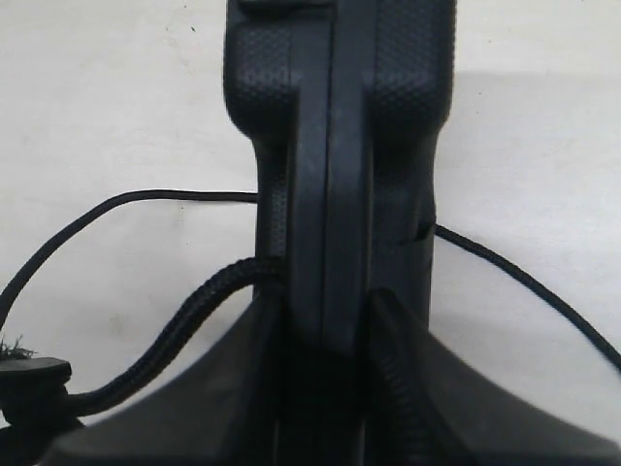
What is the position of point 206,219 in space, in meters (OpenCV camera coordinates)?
(-0.076, 0.006, 0.351)

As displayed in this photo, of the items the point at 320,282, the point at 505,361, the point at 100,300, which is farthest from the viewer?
the point at 100,300

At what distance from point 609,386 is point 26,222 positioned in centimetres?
43.0

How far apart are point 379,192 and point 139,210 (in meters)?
0.267

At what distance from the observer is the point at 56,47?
0.398 m

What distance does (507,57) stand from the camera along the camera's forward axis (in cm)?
30.3

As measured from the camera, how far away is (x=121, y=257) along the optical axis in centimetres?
36.8

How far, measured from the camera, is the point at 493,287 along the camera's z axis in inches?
11.64

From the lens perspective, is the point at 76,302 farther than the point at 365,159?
Yes

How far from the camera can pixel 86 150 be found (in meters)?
0.383

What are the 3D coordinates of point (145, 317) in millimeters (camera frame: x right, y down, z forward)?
(-123, 79, 359)

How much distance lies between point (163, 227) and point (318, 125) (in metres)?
0.272

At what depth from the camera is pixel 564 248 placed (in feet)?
0.937

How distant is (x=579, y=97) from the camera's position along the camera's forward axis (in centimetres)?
29.0

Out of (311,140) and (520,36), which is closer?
(311,140)

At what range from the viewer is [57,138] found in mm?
392

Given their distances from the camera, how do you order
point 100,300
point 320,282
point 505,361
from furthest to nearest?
point 100,300
point 505,361
point 320,282

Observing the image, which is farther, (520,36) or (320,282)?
(520,36)

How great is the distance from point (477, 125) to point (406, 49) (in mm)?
207

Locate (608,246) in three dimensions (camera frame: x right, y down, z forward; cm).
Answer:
(17.3, 2.0, 27.9)

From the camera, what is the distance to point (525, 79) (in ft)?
0.981

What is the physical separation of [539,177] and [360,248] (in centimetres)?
22.1

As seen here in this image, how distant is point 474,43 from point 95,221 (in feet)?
1.000
